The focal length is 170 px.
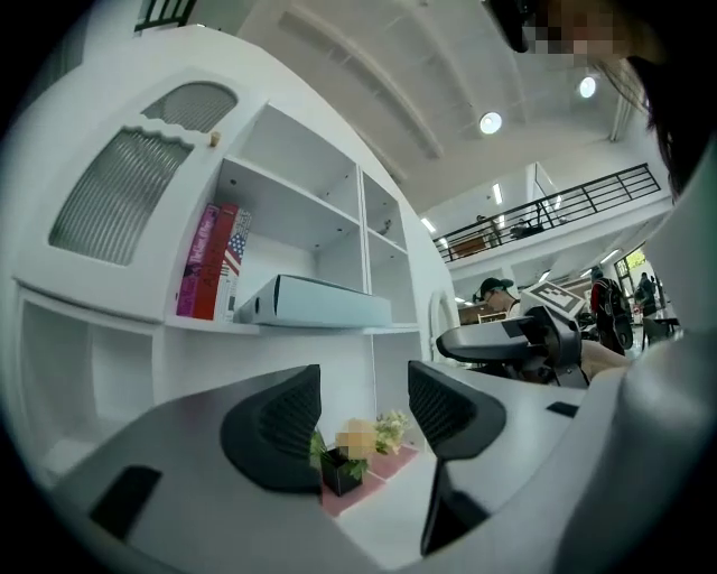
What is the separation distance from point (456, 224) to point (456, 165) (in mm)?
1866

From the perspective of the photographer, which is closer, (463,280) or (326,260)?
(326,260)

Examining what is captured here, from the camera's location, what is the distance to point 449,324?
1.611 metres

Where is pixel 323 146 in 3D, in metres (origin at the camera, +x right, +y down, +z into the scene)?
(-0.137, -0.510, 0.515)

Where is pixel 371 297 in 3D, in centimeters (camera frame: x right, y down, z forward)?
(2.1, 2.5, 32.0)

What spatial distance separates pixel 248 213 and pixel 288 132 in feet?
1.243

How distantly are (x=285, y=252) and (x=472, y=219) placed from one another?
239.83 inches

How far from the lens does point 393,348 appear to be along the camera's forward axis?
0.685 metres

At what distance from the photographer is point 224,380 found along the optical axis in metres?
0.339

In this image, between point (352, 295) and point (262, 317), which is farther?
point (352, 295)

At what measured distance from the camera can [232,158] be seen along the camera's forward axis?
0.249 m

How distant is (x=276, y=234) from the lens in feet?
1.676

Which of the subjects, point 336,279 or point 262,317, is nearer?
point 262,317

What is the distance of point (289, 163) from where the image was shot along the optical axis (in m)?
0.558

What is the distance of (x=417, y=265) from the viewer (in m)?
1.427

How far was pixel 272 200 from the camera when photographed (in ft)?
1.225

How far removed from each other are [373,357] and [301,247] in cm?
56.5
